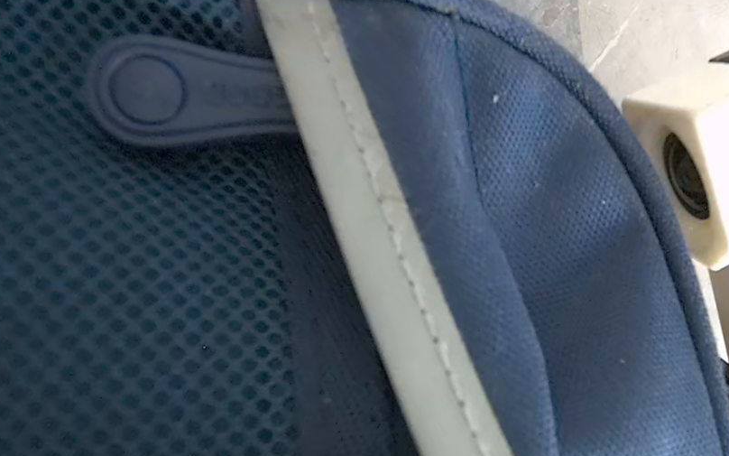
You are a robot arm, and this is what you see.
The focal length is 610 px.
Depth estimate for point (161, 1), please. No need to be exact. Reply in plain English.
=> Close to 9 centimeters.
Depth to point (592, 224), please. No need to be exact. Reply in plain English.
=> Depth: 9 centimeters.
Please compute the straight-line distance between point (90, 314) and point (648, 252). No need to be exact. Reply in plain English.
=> I'd say 8 centimeters.
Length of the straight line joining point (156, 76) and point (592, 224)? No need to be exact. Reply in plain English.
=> It's about 6 centimeters.
